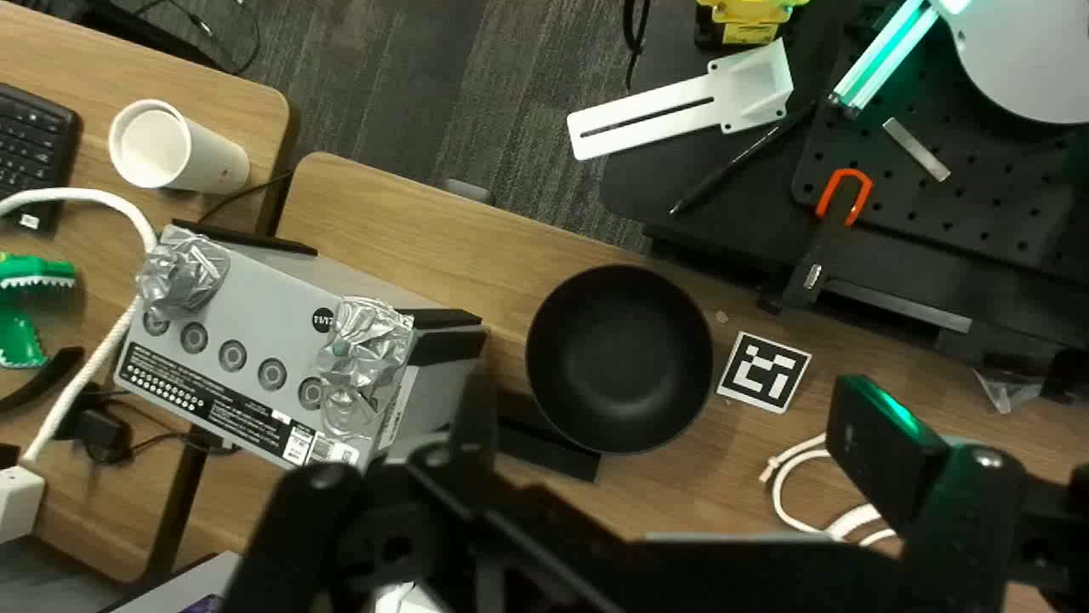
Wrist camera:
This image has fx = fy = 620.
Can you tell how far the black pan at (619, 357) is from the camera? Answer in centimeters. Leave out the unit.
61
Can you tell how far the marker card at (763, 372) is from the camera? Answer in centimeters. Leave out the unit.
58
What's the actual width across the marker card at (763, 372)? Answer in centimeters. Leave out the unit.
7
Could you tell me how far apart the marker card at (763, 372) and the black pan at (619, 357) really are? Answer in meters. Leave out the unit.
0.13
